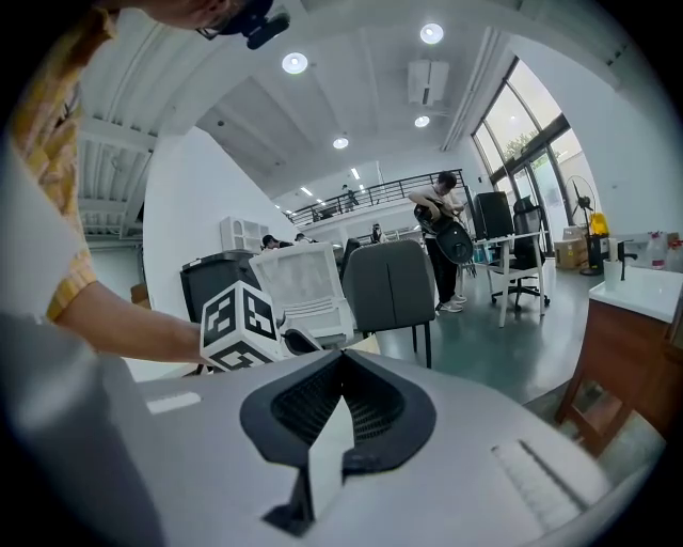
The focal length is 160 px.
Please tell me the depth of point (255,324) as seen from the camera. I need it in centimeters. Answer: roughly 14.7 centimeters
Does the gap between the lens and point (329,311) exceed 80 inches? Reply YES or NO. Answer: NO
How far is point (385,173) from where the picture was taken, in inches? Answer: roughly 209.7 inches
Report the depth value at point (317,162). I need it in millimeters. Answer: roughly 5448 millimeters
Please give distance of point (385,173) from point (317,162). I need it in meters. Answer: roughly 2.619 meters
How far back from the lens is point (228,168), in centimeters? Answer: roughly 238.7 centimeters
